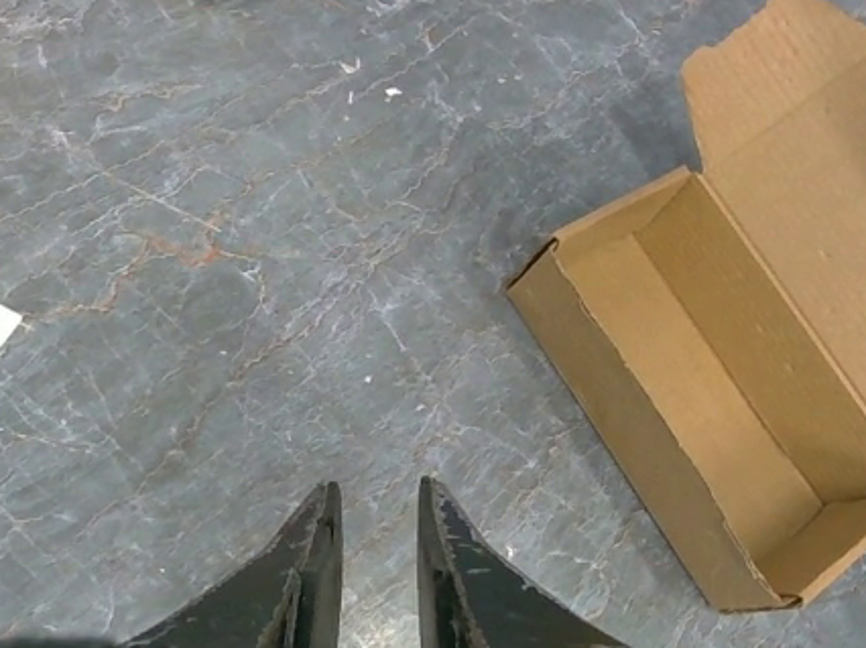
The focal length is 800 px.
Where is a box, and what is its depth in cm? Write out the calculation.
Position in the image: (785, 330)
Edge pixels: (768, 7), (768, 608)
Size in the image = 608 - 7 = 601 px
Physical size: about 26.1 cm
Distance from the camera = focal length * physical size / size in the image = 800 * 26.1 / 601 = 34.7 cm
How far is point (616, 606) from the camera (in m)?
0.350
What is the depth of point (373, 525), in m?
0.330
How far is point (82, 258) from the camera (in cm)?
32.9
